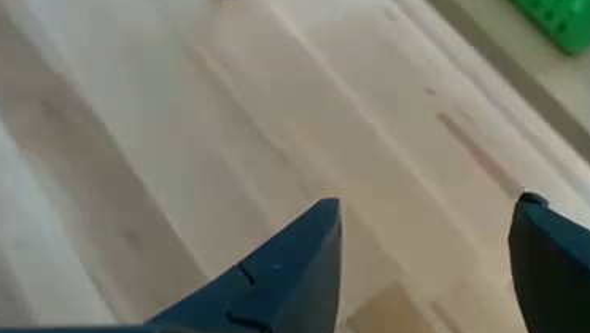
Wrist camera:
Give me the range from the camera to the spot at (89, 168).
Looks like 30.6 cm.
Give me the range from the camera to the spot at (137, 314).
Looks like 27.3 cm.
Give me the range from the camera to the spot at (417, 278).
Looks like 29.2 cm.
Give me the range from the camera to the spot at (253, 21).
Looks like 36.9 cm.
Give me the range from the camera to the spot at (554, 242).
Looks like 7.9 cm.
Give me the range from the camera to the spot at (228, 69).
Looks like 34.7 cm.
